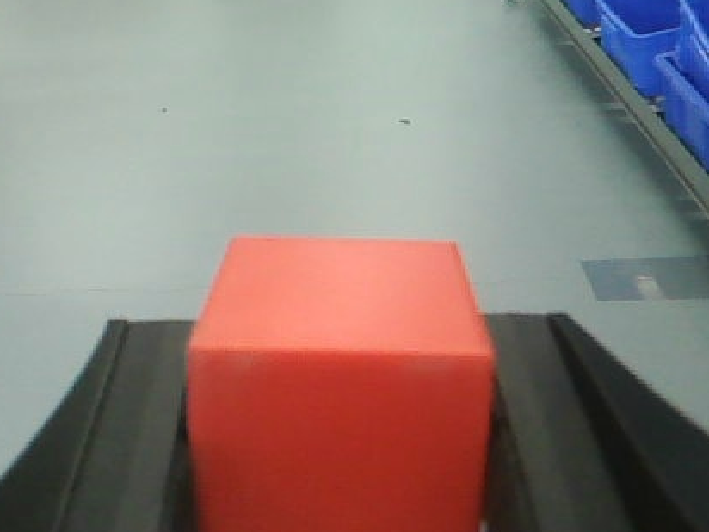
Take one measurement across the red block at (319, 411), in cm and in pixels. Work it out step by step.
Actual span ~ 3.3 cm
Opposite edges: (188, 411), (489, 411)
Span in the image = 489 - 188 = 301 px
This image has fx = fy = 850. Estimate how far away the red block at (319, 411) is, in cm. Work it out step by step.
Depth = focal length * actual span / span in the image = 850 * 3.3 / 301 = 9.3 cm
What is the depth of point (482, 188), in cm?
200.9
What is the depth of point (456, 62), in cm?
265.4
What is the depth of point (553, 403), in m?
0.096
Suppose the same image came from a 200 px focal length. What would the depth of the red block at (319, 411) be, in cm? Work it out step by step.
Depth = focal length * actual span / span in the image = 200 * 3.3 / 301 = 2.2 cm
